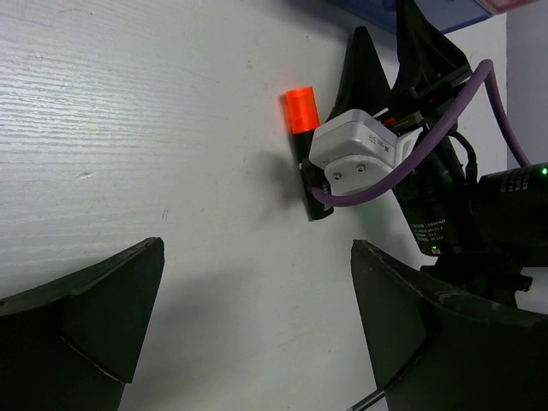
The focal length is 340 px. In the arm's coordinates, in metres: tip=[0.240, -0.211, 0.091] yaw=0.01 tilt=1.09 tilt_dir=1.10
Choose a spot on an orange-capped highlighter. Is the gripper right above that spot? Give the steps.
Orange-capped highlighter: at (300, 110)
Spot straight below the gripper: (175, 237)
Gap right in the picture ≈ 0.093 m
Gap up in the picture ≈ 0.094 m
Picture right, in the arm's axes = (cos(yaw), sin(yaw)) = (cos(0.01), sin(0.01)) = (1.000, 0.010)
Picture up, in the arm's axes = (-sin(yaw), cos(yaw)) = (-0.010, 1.000)
Move = gap right * picture right + gap up * picture up = 0.093 * (1.000, 0.010) + 0.094 * (-0.010, 1.000) = (0.092, 0.095) m
Goal = tip + move = (0.240, -0.211) + (0.092, 0.095) = (0.332, -0.116) m
Length of the move = sqrt(0.092^2 + 0.095^2) = 0.132 m
Lined up (within 0.02 m)? 0.132 >= 0.02, so no
